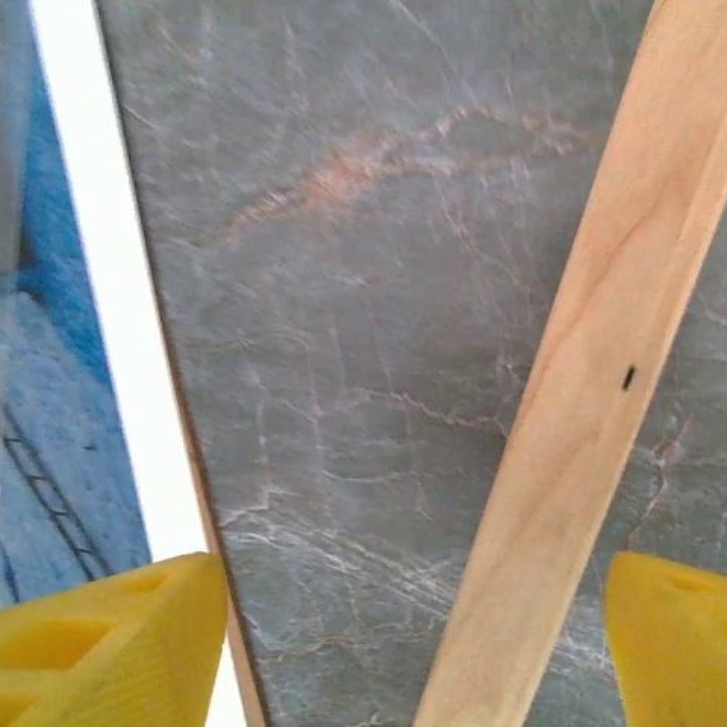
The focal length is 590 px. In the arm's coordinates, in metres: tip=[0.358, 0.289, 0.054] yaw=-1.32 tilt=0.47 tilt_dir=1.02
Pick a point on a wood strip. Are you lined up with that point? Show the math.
Wood strip: at (708, 56)
Where the gripper would land: (467, 508)
Error right in the picture ≈ 0.039 m
Error up in the picture ≈ 0.080 m
Picture right, in the arm's axes = (cos(yaw), sin(yaw)) = (cos(-1.32), sin(-1.32)) = (0.248, -0.969)
Picture up, in the arm's axes = (-sin(yaw), cos(yaw)) = (0.969, 0.248)
Move = error right * picture right + error up * picture up = 0.039 * (0.248, -0.969) + 0.080 * (0.969, 0.248) = (0.087, -0.018) m
Goal = tip + move = (0.358, 0.289) + (0.087, -0.018) = (0.445, 0.271) m
Length of the move = sqrt(0.087^2 + (-0.018)^2) = 0.089 m
Lined up (within 0.02 m)? 0.089 >= 0.02, so no
